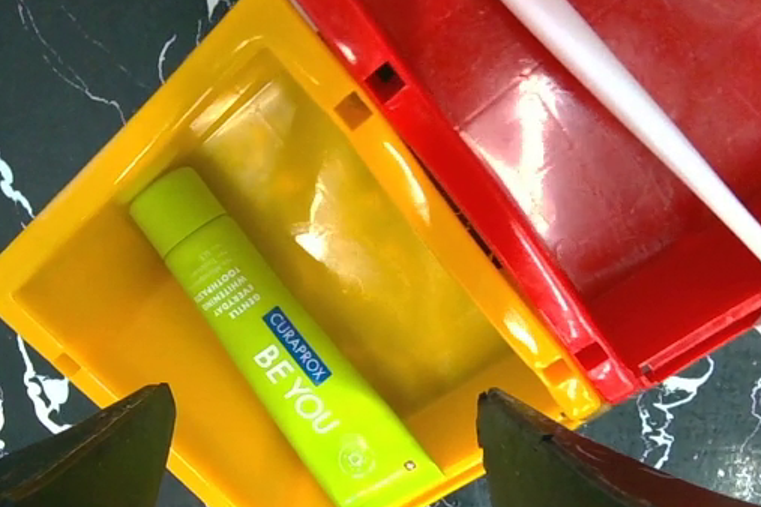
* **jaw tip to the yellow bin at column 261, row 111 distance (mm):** 113
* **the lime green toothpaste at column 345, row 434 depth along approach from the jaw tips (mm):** 26
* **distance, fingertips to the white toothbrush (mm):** 126
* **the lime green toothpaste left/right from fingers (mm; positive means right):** 8
